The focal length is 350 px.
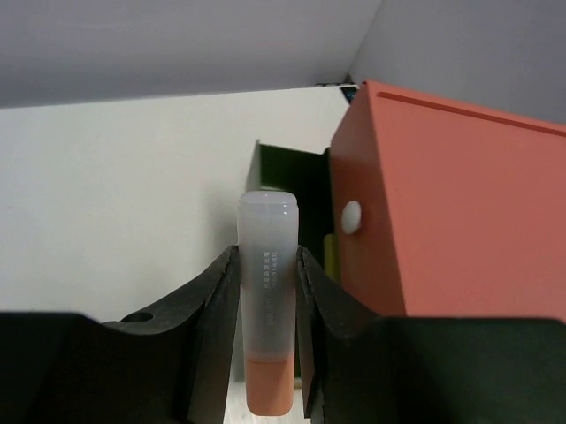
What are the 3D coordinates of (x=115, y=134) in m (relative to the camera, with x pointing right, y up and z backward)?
(-0.207, 0.102, -0.424)

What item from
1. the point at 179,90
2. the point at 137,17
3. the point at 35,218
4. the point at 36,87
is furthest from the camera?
the point at 179,90

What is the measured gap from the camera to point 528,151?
0.250 m

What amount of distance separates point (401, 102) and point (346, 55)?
0.410 meters

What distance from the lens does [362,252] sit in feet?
0.687

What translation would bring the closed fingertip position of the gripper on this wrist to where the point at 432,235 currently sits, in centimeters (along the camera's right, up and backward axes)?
(8.8, 0.7, -3.9)

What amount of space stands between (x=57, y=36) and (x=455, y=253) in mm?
478

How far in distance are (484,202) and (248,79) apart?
17.74 inches

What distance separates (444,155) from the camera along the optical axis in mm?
224

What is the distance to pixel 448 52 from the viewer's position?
1.454ft

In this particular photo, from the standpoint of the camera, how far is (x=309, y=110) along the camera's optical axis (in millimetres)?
535

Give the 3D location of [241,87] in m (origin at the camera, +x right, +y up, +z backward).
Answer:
(-0.069, 0.214, -0.572)

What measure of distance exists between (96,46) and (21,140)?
14.8 centimetres

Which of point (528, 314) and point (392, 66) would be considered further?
point (392, 66)

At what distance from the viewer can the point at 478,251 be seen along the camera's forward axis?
0.629ft

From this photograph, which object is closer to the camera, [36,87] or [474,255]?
[474,255]

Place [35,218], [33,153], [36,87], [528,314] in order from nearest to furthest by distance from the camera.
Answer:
[528,314] → [35,218] → [33,153] → [36,87]

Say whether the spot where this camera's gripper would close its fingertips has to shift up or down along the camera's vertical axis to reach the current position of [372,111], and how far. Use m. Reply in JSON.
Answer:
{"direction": "up", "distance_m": 0.085}

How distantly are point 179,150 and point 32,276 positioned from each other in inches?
8.28

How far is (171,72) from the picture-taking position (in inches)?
19.64

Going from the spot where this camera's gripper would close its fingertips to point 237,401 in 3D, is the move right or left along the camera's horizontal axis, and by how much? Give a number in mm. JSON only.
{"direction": "left", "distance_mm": 37}

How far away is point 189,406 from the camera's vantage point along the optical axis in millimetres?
72

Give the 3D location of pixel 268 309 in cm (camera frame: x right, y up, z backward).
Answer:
(-0.6, -3.7, -14.0)

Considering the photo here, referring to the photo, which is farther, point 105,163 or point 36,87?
point 36,87

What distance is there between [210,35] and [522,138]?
0.401 metres

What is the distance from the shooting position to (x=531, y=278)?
192 millimetres

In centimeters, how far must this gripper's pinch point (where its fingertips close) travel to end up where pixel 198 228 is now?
26.1
